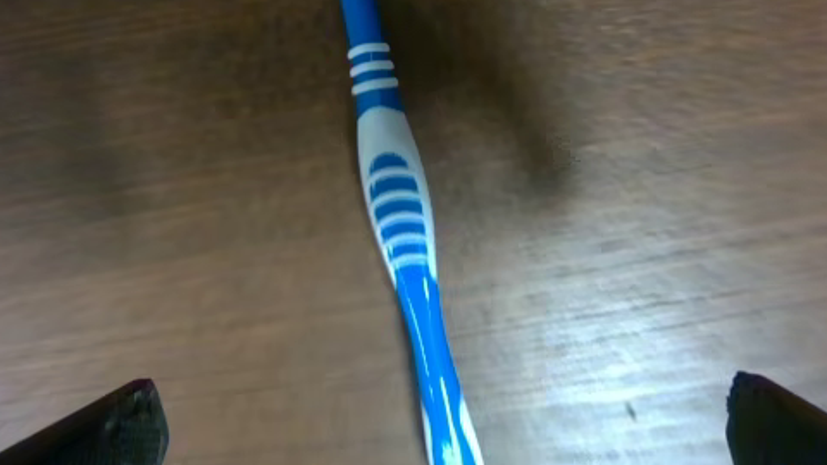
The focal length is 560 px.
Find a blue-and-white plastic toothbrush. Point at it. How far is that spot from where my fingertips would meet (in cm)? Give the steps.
Where the fingertips would meet: pixel (429, 411), depth ≈ 9.5 cm
Blue-and-white plastic toothbrush: pixel (398, 226), depth ≈ 12.3 cm
Ahead = object depth − fingertip depth = 12.3 − 9.5 = 2.8 cm
Right of the fingertips ≈ -0.7 cm
Down from the fingertips ≈ -3.0 cm
Distance = √(ahead² + right² + down²) = √(2.8² + (-0.7)² + (-3.0)²) = 4.2 cm
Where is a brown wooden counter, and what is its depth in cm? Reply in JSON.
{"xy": [746, 157], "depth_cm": 13.0}
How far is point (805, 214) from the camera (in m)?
0.135
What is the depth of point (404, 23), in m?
0.117
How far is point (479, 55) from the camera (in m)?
0.120
